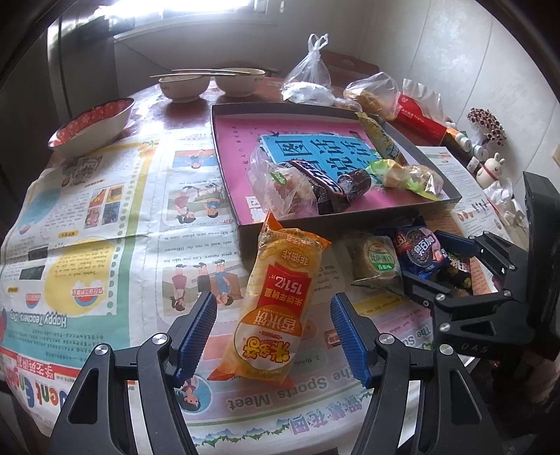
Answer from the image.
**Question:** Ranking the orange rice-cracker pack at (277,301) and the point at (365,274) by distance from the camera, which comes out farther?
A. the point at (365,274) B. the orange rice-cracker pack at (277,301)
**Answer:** A

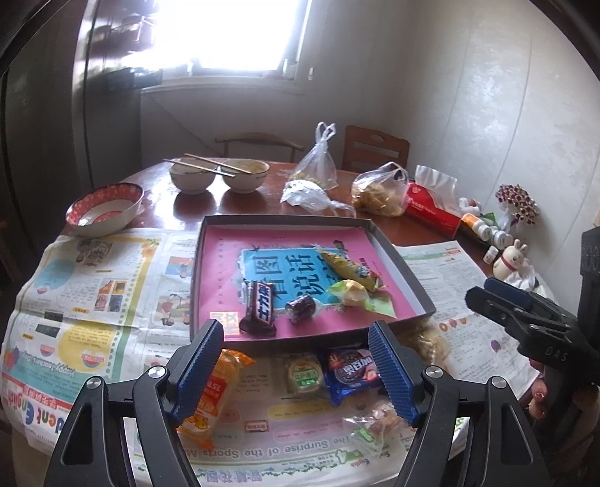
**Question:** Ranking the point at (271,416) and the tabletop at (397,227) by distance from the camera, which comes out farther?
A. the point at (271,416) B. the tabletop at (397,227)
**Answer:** B

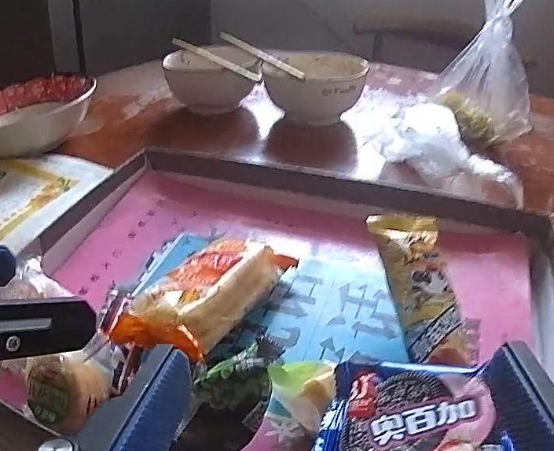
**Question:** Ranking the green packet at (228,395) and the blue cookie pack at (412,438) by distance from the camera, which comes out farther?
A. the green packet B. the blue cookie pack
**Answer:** A

